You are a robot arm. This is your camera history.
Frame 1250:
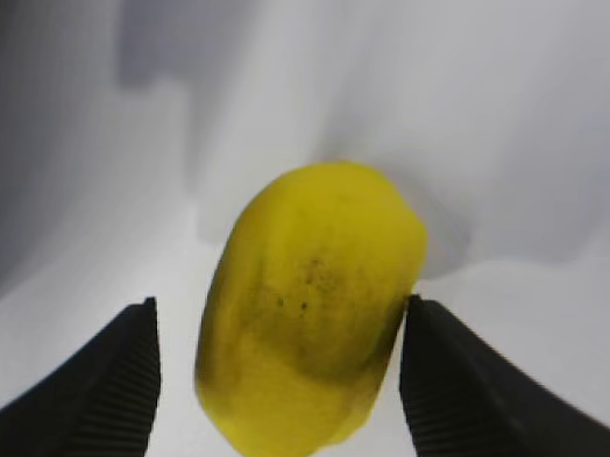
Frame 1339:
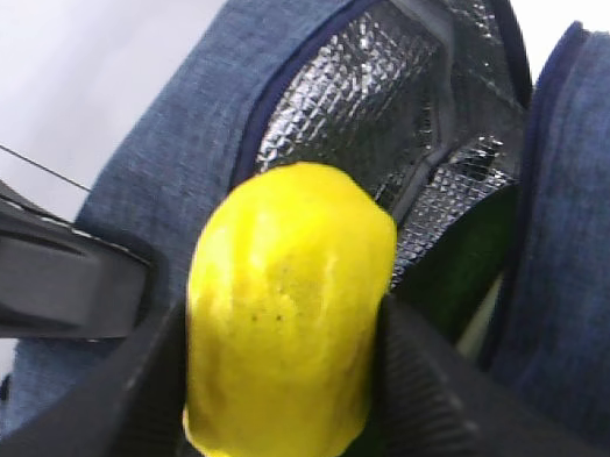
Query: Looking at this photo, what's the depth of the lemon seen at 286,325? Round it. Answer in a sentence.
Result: Looking through the camera, the lemon seen at 286,325 is about 10 centimetres away.
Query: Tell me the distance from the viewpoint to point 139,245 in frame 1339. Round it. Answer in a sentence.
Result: Point 139,245 in frame 1339 has a depth from the camera of 16 centimetres.
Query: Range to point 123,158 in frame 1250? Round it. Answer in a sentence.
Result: Looking through the camera, point 123,158 in frame 1250 is about 17 centimetres away.
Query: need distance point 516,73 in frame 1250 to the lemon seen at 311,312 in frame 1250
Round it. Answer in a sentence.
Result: In the real scene, point 516,73 in frame 1250 and the lemon seen at 311,312 in frame 1250 are separated by 9 centimetres, point to point.
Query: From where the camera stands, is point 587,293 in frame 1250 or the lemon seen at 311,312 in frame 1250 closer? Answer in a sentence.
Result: Of the two, point 587,293 in frame 1250 and the lemon seen at 311,312 in frame 1250, the one nearest the camera is the lemon seen at 311,312 in frame 1250.
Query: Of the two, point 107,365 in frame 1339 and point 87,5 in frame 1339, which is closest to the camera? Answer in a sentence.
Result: Checking point 107,365 in frame 1339 against point 87,5 in frame 1339, the one with less depth is point 107,365 in frame 1339.
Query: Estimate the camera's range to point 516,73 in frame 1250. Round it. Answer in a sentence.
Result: The distance between the lens and point 516,73 in frame 1250 is 15 centimetres.
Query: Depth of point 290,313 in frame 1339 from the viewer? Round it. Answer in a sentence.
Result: The range from the camera to point 290,313 in frame 1339 is 10 centimetres.
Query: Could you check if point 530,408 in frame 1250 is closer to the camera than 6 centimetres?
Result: no
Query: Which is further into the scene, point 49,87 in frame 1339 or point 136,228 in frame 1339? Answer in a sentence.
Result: Of point 49,87 in frame 1339 and point 136,228 in frame 1339, the one with the larger depth is point 49,87 in frame 1339.
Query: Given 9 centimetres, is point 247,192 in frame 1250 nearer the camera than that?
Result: no
